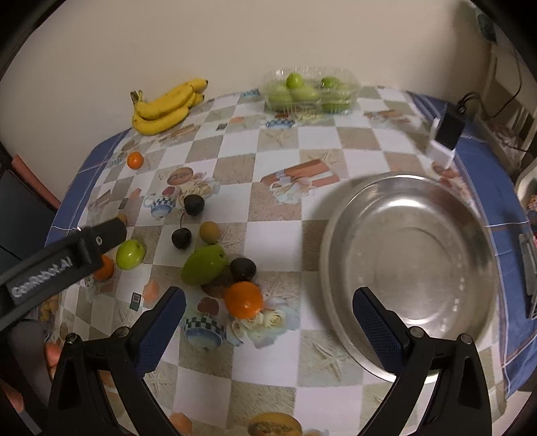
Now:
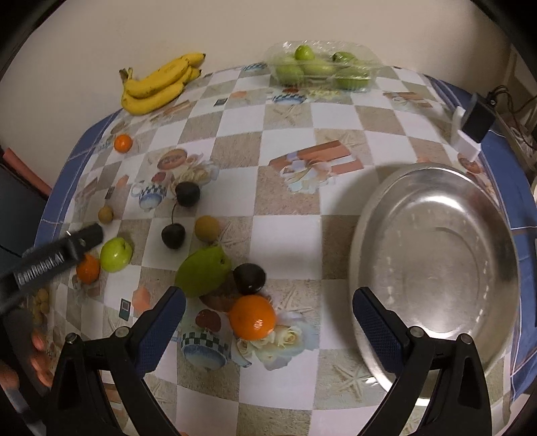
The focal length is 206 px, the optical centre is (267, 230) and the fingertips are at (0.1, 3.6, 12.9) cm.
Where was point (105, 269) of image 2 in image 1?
[120, 266]
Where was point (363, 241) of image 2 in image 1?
[331, 240]
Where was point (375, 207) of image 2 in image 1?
[342, 212]
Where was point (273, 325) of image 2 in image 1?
[260, 305]
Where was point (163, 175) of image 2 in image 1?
[172, 189]
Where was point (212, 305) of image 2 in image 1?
[211, 294]
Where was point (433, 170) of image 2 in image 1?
[400, 178]
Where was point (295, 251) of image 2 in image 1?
[280, 249]
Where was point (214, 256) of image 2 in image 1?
[215, 251]
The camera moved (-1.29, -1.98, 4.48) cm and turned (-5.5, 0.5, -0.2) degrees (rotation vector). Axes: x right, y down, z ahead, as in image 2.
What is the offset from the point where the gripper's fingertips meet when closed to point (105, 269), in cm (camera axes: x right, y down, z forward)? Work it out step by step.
Match in image 1: (120, 266)
Lens distortion: too large to triangulate
Estimated depth ~ 18.8 cm
Right of the camera ~ -19.5 cm
Down from the camera ~ 4.7 cm
Offset = (right, down, depth) - fingertips = (-19.5, 4.7, 18.8) - (0.1, 3.6, 12.9) = (-19.6, 1.1, 5.9) cm
If I closed now, would that point be between the fingertips? no
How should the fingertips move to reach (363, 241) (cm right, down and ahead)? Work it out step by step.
Match in image 1: (331, 240)
Lens distortion: too large to triangulate
Estimated depth ~ 14.5 cm
Right of the camera ~ 7.3 cm
Down from the camera ~ 0.8 cm
Offset = (right, down, depth) - fingertips = (7.3, 0.8, 14.5) - (0.1, 3.6, 12.9) = (7.2, -2.8, 1.6) cm
If I closed now, would that point be between the fingertips? no
